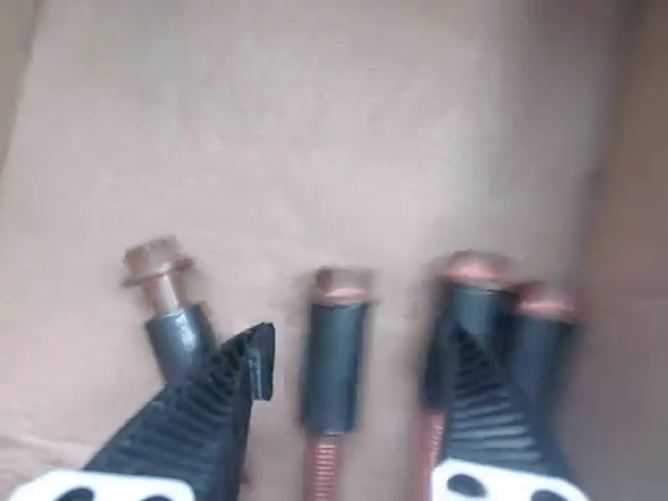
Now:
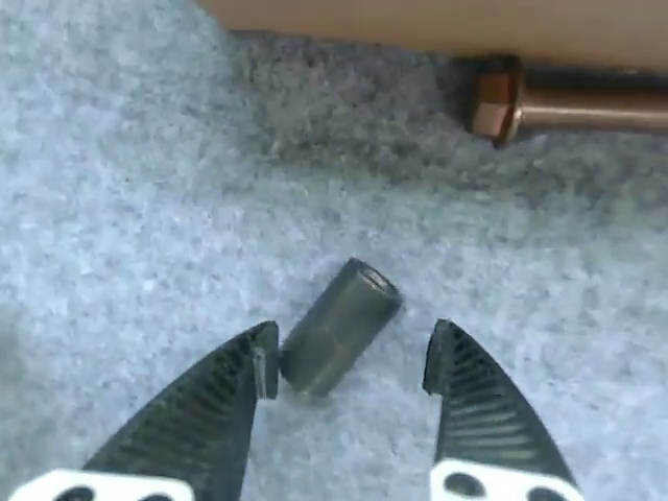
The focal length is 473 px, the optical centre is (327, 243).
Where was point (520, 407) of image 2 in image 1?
on the gripper
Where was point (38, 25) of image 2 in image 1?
out of view
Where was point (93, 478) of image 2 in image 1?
on the gripper
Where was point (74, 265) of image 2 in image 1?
out of view
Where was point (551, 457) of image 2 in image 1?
on the gripper
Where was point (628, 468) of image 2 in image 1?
out of view
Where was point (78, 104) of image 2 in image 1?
out of view
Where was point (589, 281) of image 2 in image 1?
out of view
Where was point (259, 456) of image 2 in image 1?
out of view
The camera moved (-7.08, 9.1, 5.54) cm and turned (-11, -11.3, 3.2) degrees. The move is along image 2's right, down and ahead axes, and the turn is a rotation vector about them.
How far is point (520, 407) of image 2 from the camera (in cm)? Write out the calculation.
Same point in image 1: it moves with the camera, so can't triangulate
Depth by eye ≈ 9.3 cm
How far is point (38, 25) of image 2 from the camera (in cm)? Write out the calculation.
Same point in image 1: out of view, so can't triangulate
Depth by eye ≈ 15.9 cm
